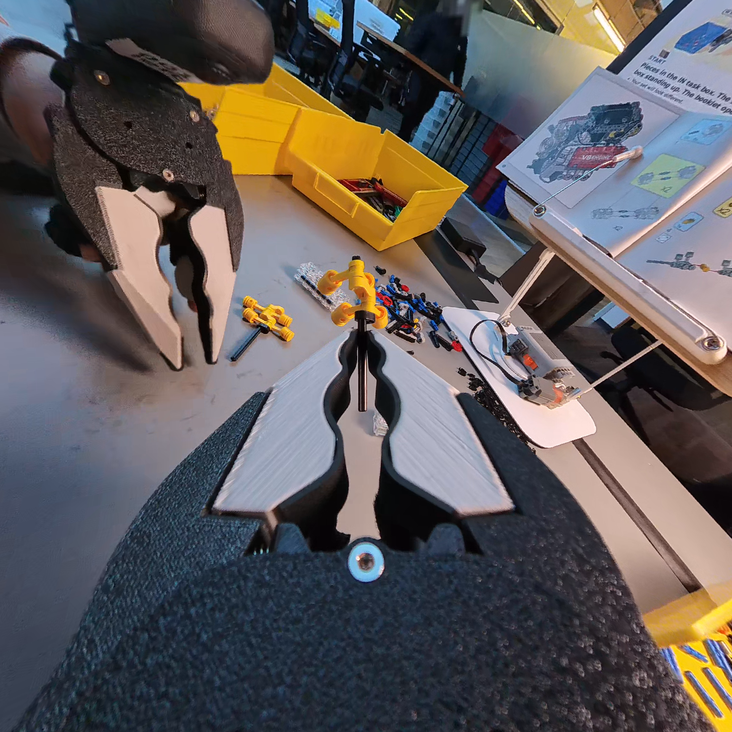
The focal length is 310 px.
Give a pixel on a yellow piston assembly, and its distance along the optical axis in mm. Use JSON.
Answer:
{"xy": [357, 287], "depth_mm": 146}

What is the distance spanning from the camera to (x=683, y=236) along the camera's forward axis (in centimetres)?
26.2

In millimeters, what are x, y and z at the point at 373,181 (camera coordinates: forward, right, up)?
(668, 16, 401)

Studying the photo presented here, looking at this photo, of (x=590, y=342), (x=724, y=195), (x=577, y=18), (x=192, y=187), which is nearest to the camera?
(x=192, y=187)

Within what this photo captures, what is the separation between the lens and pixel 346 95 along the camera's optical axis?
288.4 centimetres

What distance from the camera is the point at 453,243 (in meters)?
0.67

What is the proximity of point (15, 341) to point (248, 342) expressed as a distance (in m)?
0.13

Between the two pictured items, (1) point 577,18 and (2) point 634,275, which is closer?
(2) point 634,275

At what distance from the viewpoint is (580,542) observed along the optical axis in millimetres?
59

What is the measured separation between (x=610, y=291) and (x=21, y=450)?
44.8 cm

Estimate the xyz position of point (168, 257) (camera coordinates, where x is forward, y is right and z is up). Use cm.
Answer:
(28.0, -18.0, 9.9)

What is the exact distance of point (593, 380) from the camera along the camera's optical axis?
6.427 ft

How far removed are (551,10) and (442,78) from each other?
284.9 centimetres

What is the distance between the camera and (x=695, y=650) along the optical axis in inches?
9.64

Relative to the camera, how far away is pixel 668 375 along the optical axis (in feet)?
5.08

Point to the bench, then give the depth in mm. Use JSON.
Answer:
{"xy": [99, 395], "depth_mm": 183}

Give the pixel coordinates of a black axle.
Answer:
(361, 368)

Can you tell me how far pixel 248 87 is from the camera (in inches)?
22.30

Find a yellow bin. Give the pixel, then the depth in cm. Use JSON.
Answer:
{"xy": [368, 210], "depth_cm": 43.9}

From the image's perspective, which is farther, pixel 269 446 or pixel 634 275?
pixel 634 275

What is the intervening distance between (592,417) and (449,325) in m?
0.24
